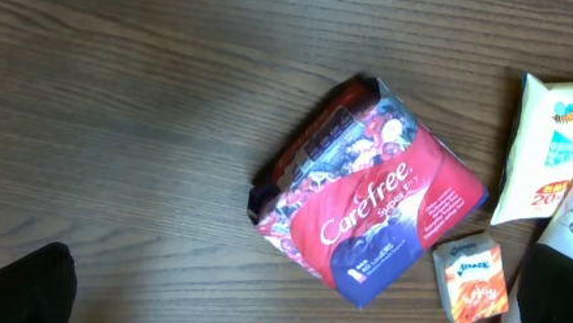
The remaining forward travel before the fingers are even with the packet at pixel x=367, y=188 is 0.157 meters.
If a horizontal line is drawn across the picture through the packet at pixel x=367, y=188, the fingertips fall below it.
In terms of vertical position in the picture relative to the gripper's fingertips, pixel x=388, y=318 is further down.
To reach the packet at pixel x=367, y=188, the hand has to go right.
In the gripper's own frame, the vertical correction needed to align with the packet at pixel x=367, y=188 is 0.091 meters down.
